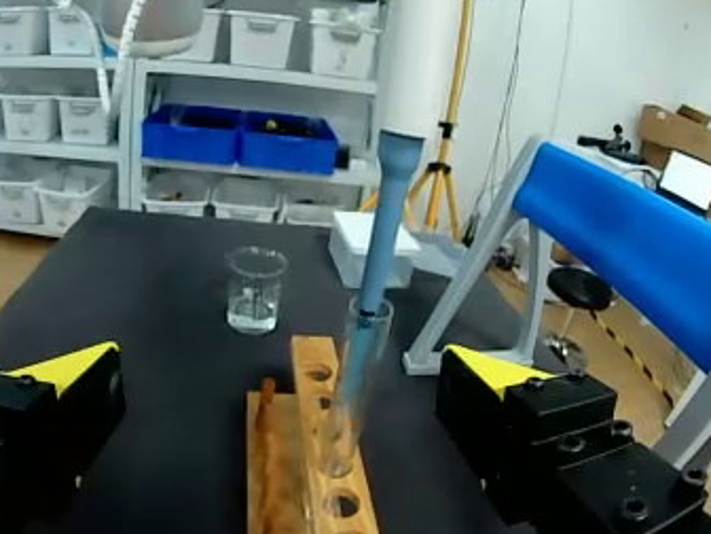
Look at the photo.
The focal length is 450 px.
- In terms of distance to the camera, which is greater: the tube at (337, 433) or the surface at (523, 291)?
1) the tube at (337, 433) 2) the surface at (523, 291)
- 2) the surface at (523, 291)
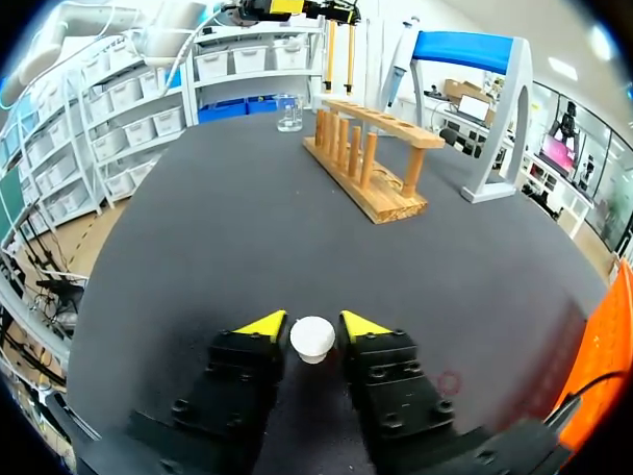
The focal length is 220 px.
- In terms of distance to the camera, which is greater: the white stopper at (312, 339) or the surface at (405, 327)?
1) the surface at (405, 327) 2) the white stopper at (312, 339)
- 1) the surface at (405, 327)
